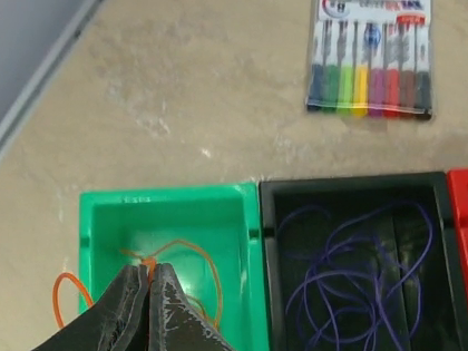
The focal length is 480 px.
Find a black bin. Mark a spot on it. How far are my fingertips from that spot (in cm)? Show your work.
Where the fingertips would meet: pixel (150, 275), depth ~ 14.8 cm
Black bin: pixel (392, 197), depth ~ 32.5 cm
Forward = object depth - fingertip depth = 32.5 - 14.8 = 17.7 cm
Right of the fingertips ~ 15.6 cm
Down from the fingertips ~ -2.2 cm
Distance = sqrt(forward**2 + right**2 + down**2) = sqrt(17.7**2 + 15.6**2 + (-2.2)**2) = 23.7 cm
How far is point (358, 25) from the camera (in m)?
0.410
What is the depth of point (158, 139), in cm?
41.7
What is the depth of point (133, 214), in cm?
34.5
